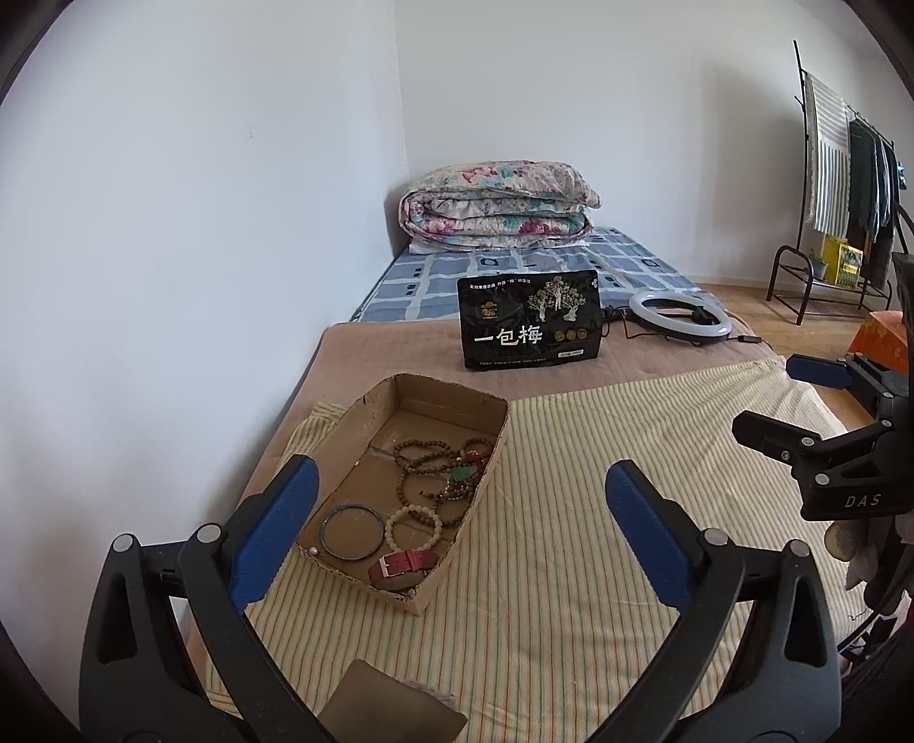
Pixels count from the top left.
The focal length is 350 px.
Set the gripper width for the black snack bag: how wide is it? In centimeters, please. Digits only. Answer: 15.0
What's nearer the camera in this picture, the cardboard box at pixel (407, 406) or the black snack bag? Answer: cardboard box
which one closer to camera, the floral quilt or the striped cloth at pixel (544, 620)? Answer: striped cloth
